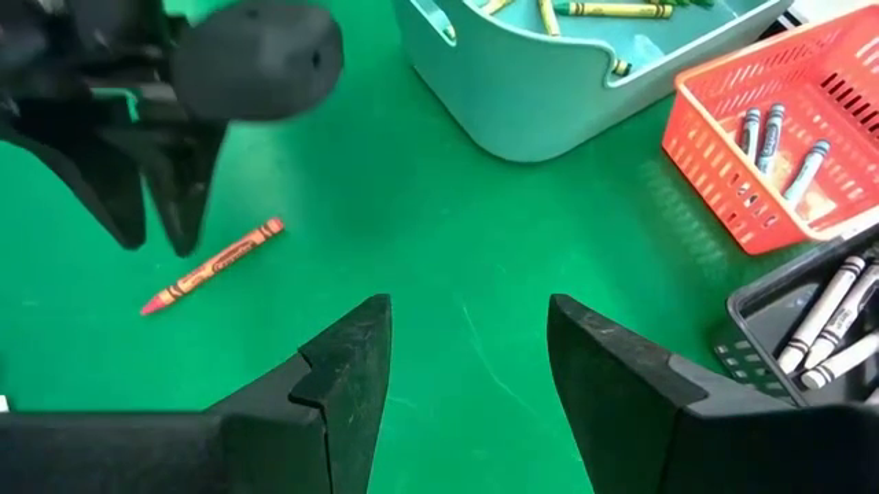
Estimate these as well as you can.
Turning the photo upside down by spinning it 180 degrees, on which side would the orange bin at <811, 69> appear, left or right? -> left
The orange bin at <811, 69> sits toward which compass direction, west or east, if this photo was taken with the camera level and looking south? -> west
